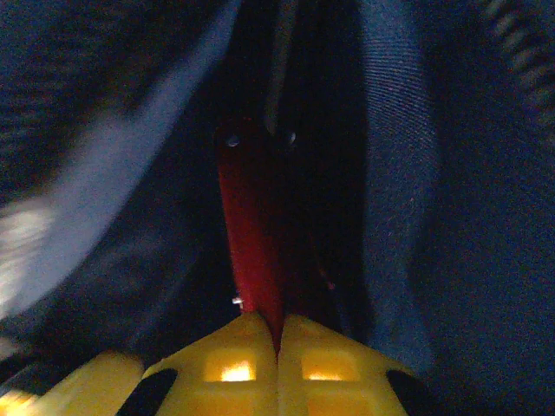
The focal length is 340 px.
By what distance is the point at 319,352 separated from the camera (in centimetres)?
7.1

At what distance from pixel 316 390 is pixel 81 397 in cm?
7.9

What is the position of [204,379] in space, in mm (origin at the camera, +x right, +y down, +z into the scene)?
(-15, 33, 64)

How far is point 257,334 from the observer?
7.8 centimetres

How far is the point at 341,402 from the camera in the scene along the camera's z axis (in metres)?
0.06

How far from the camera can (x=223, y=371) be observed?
0.07 meters

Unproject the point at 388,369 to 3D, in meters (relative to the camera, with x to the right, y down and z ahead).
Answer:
(0.020, 0.031, 0.063)

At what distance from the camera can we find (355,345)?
0.238ft

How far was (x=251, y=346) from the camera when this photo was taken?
0.07 metres

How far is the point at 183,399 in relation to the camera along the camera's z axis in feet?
0.18

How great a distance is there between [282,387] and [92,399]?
7.4 cm

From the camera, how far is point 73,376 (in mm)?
106

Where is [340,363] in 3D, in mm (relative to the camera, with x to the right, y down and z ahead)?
(12, 33, 71)

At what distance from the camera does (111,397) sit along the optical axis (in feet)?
0.34
